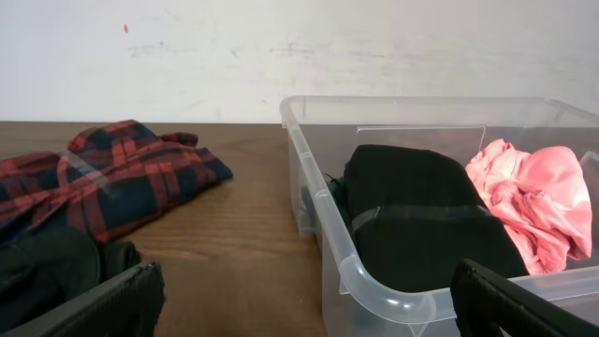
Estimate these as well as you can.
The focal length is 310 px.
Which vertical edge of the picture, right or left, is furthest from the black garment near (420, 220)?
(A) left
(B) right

A

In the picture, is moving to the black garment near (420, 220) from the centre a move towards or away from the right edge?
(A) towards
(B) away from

A

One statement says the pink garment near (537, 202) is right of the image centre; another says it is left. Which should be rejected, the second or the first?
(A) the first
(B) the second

B

